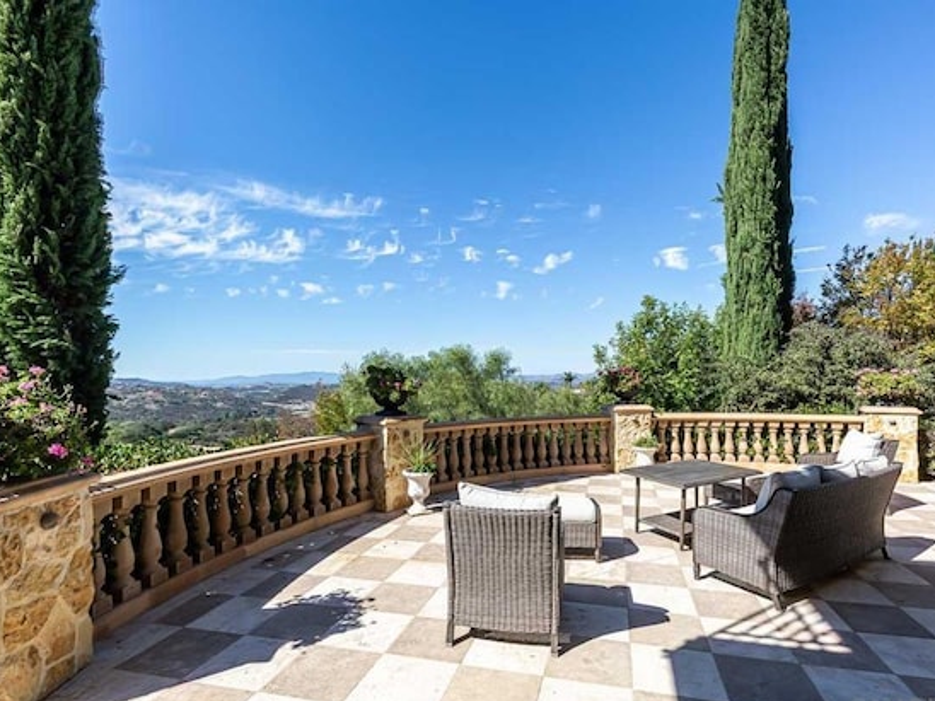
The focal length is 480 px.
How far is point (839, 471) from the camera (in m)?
3.746
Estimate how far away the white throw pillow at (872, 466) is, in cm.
391.2
